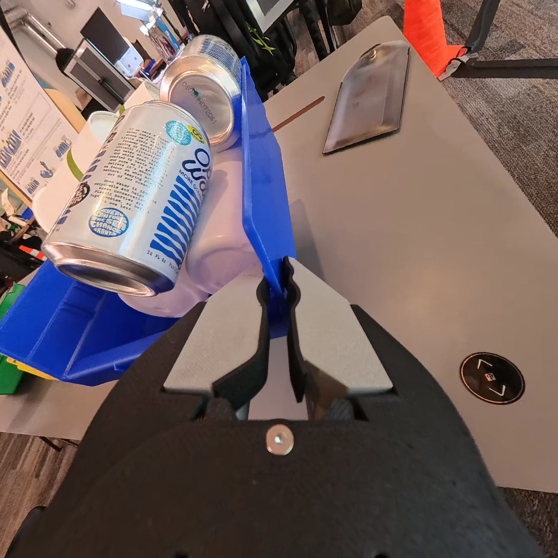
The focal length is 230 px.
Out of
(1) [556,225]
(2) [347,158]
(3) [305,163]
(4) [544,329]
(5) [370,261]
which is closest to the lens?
(4) [544,329]

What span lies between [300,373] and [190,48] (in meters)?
0.25

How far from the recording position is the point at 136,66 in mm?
2328

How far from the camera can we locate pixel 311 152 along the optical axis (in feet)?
1.35

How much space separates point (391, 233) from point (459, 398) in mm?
166

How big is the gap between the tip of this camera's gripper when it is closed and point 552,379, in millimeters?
199

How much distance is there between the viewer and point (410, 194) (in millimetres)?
272

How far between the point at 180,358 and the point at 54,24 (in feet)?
28.38

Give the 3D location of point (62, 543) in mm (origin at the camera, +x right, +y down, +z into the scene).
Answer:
(-35, 42, 38)

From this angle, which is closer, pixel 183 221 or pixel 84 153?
pixel 183 221

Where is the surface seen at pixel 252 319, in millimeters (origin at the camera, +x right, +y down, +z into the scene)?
(-10, 15, 86)

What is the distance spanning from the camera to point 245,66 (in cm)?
21.3

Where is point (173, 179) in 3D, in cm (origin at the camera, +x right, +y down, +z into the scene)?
(-5.7, -5.4, 12.7)

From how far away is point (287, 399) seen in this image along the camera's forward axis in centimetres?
24.3

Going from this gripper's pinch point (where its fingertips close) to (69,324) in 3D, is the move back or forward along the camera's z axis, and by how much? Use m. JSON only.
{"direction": "forward", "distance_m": 0.051}

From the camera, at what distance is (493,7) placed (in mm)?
1331

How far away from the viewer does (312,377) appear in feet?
0.23

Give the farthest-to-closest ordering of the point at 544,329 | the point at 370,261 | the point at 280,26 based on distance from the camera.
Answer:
1. the point at 280,26
2. the point at 370,261
3. the point at 544,329

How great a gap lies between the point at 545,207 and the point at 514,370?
1.06 m

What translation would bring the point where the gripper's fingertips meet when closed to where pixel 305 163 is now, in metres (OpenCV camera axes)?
(0.047, -0.185, 0.254)

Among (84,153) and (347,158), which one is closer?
(84,153)

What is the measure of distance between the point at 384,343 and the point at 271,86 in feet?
6.96

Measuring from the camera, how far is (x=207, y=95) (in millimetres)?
181

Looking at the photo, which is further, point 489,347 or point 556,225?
point 556,225

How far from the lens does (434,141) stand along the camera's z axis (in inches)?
11.22

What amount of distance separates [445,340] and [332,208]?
0.21m

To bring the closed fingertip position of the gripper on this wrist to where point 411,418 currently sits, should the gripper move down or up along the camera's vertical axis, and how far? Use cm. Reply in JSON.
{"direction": "down", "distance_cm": 4.9}
